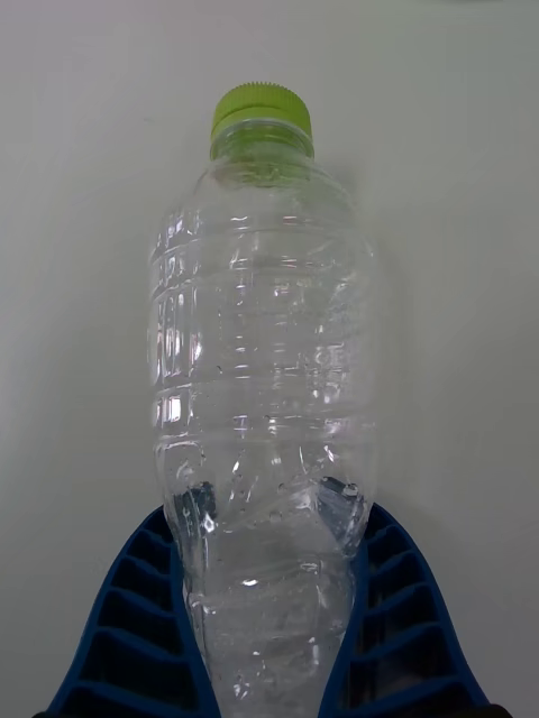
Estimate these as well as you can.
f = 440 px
Point <445, 518> has a depth from the camera of 0.133 m.
Comparing how far point <396, 90> and point <109, 166> are from the camera, the farther is point <109, 166>.
The distance between the lens and point <224, 80> is 0.213 m.
